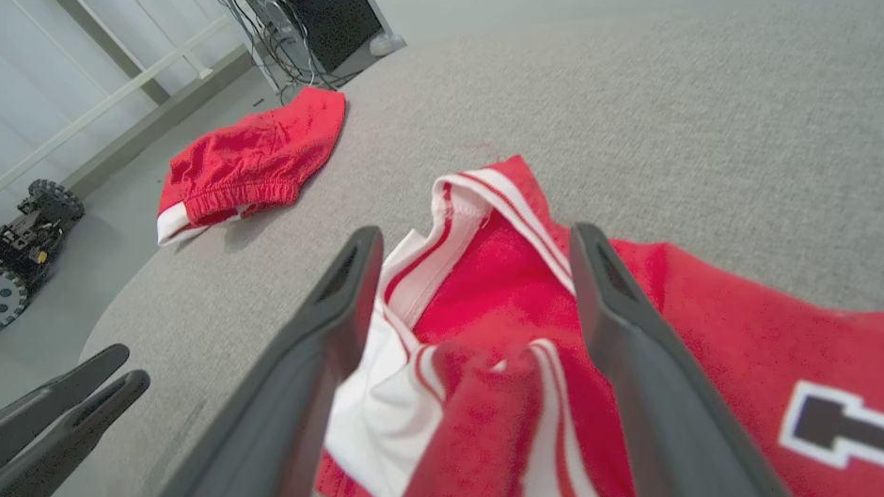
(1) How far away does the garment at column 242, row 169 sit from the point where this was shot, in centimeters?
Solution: about 33.6 centimeters
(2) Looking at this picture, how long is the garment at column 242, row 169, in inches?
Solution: about 7.1 inches
